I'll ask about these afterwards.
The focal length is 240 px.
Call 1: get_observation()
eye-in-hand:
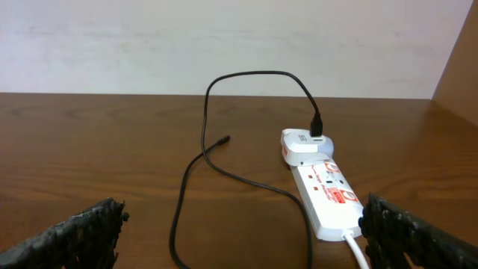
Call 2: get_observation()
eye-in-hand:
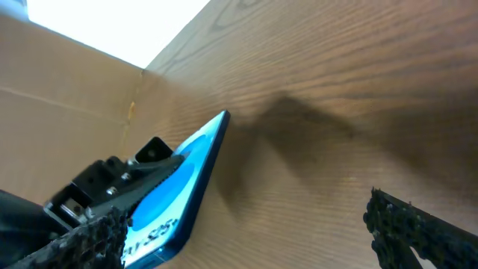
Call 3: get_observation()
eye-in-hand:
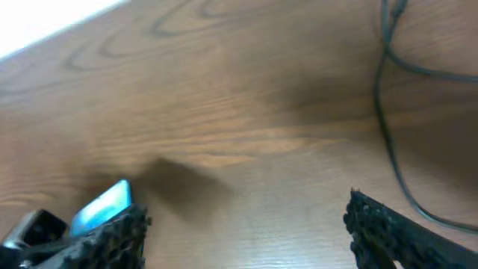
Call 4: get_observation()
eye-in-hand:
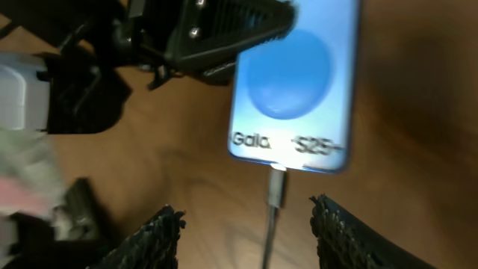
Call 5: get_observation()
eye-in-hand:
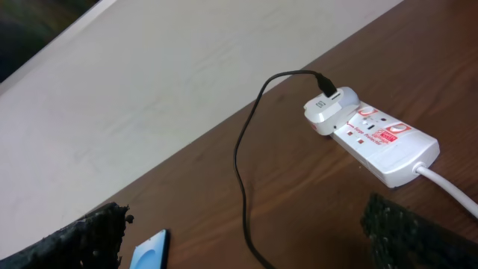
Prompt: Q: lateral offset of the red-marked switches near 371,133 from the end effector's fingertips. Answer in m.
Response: 0.155 m to the right.

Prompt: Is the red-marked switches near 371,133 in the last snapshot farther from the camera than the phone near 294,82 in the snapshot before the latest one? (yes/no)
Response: Yes.

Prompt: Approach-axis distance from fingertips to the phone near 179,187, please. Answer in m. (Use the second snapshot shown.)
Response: 0.045 m.

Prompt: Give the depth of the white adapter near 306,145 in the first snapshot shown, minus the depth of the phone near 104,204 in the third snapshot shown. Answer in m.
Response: 0.074 m.

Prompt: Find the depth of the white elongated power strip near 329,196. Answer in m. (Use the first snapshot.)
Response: 0.294 m.

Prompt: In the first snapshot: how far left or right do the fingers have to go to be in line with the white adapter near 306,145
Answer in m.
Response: 0.093 m to the right.

